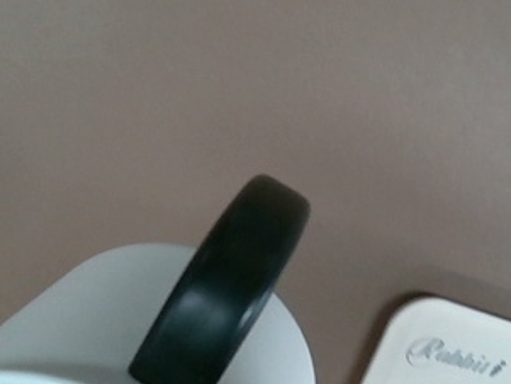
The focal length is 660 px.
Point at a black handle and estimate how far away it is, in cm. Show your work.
Position in the image: (226, 282)
Endpoints: (187, 268), (260, 312)
Size in pixels = sqrt((260 - 187)^2 + (312 - 268)^2) = 85 px
True size ≈ 1.5 cm
Depth = focal length * true size / size in pixels = 660 * 1.5 / 85 = 11.6 cm
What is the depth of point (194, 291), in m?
0.116
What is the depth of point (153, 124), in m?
0.432
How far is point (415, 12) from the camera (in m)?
0.443
